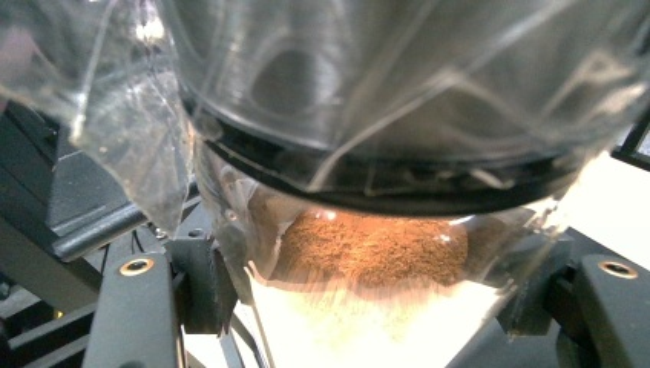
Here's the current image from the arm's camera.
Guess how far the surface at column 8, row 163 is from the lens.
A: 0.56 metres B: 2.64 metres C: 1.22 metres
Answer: C
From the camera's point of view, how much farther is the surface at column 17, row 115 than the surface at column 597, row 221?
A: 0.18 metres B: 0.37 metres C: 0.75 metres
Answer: C
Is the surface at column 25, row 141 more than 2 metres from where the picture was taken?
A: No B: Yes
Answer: A
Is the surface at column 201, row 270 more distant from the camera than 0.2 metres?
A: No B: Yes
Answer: A
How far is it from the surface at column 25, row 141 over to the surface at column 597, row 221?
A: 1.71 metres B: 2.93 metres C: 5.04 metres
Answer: A
